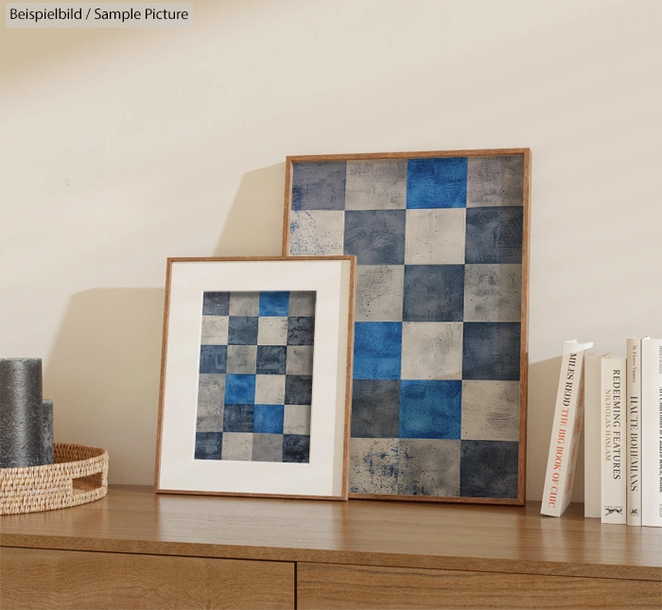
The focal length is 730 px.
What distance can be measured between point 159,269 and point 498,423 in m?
0.74

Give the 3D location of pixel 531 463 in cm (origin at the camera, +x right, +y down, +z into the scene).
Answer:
(37, 29, 134)

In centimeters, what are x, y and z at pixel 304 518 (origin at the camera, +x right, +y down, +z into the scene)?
(-4, 33, 113)

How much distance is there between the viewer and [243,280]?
54.6 inches

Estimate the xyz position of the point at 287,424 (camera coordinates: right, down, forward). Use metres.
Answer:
(-0.08, 0.22, 1.34)

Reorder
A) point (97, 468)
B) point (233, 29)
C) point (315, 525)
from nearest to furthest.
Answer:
point (315, 525), point (97, 468), point (233, 29)

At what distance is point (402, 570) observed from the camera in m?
0.91

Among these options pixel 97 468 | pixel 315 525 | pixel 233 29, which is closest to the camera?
pixel 315 525

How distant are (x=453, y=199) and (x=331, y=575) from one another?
2.42 ft

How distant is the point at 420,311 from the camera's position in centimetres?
136

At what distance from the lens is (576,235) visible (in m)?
1.35

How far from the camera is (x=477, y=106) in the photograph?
1.41m

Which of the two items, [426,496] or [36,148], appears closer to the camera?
[426,496]

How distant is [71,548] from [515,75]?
111 cm

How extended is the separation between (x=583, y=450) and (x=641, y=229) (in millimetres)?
413

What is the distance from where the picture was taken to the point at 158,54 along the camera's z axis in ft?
5.06

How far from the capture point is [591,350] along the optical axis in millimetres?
1311

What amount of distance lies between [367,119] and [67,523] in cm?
90

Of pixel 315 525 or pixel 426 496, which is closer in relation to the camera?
pixel 315 525

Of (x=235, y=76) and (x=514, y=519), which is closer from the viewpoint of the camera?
(x=514, y=519)

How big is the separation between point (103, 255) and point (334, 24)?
669 millimetres

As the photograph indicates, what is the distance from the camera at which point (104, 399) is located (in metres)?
1.51

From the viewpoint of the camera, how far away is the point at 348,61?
146 cm
